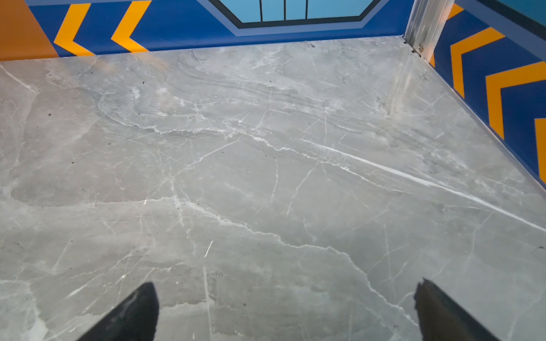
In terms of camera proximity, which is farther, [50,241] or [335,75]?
[335,75]

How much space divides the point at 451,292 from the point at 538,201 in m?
0.120

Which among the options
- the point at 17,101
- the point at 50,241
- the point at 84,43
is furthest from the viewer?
the point at 84,43

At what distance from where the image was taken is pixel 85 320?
0.577 feet

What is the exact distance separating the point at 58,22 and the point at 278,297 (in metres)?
0.470

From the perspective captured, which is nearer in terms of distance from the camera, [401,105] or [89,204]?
[89,204]

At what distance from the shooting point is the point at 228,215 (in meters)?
0.215

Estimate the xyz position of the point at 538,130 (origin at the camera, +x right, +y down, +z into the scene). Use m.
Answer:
(0.297, -0.042, 0.271)

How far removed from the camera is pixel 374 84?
316 mm

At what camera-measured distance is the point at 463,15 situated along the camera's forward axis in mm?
344

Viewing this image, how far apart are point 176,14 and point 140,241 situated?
328mm

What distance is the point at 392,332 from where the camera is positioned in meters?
0.162

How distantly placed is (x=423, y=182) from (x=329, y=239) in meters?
0.102

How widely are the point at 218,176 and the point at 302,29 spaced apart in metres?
0.303

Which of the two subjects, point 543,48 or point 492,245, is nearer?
point 492,245

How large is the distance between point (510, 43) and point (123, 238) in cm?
44.6

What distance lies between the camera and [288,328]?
16.7cm

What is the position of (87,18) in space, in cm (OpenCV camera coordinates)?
(-27.2, -21.0, 38.0)

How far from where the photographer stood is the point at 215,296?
0.180 metres

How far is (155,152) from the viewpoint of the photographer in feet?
0.848

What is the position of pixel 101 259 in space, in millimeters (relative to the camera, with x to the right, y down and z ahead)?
(-121, 58, 198)

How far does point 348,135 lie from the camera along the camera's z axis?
26.3 cm

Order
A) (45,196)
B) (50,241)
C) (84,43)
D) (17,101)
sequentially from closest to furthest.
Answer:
1. (50,241)
2. (45,196)
3. (17,101)
4. (84,43)
